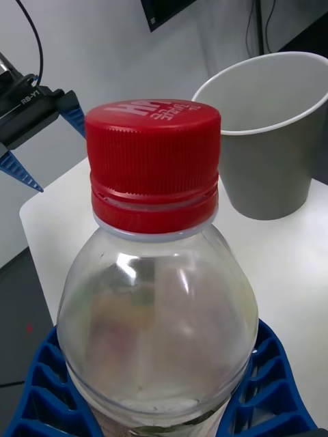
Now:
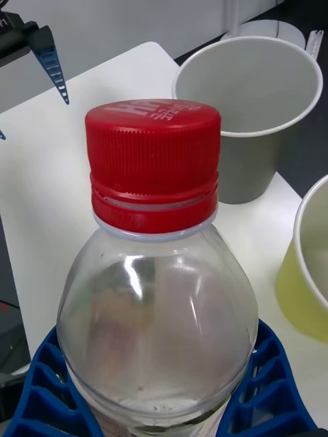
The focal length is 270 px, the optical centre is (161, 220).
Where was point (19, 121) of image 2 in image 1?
[50, 198]
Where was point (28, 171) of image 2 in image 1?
[63, 237]
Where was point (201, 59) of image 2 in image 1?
[210, 88]
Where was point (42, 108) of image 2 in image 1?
[69, 182]
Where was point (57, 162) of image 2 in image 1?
[89, 223]
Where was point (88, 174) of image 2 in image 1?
hidden
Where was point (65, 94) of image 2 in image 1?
hidden
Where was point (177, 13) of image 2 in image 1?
[171, 93]
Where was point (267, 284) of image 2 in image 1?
out of view
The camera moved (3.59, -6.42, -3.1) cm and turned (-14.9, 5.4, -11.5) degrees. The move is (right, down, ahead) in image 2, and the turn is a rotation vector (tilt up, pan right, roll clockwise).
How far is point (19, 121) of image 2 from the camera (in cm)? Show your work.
Match in image 1: (50, 198)
Lens distortion: small
With the camera's turn undone = (50, 198) rotated by (14.9, -5.4, 11.5) degrees = (25, 94)
Parallax in y = 94 - 121 = -27 px
Pixels from centre = 94 - 220 = -126 px
Depth = (focal length * move down - pixels from centre * move ahead) / parallax = (270 * (-6.42) - (-126) * (-3.1)) / (-27) = (-1733.4 - 390.6) / (-27) = -2124 / (-27) = 78.7 cm
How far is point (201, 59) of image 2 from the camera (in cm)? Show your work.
Match in image 1: (210, 88)
Lens distortion: small
With the camera's turn undone = (210, 88) rotated by (14.9, -5.4, 11.5) degrees = (227, 3)
Parallax in y = 3 - 59 = -56 px
Pixels from centre = 3 - 220 = -217 px
Depth = (focal length * move down - pixels from centre * move ahead) / parallax = (270 * (-6.42) - (-217) * (-3.1)) / (-56) = (-1733.4 - 672.7) / (-56) = -2406.1 / (-56) = 43.0 cm
